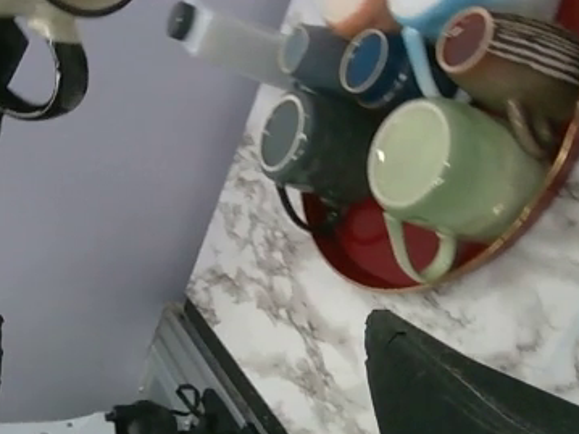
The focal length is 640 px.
gripper needs to line up with the green mug. which way should it move sideways, left or right? -> Right.
in this photo, which way does the green mug have to slide to end up at the red tray located at <358, 252>: right or left? -> Left.
Which way across the photo must the handle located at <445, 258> be dragged so that it reaches the red tray located at <358, 252>? Answer right or left. -> Left.
As seen in the frame, should the green mug be carried up or down to reach the handle? -> Down.
Relative to the red tray located at <358, 252>, is the green mug closer to or farther from the camera? -> Closer.
Should the red tray located at <358, 252> go down or up in the frame in order to reach the green mug? -> Up.
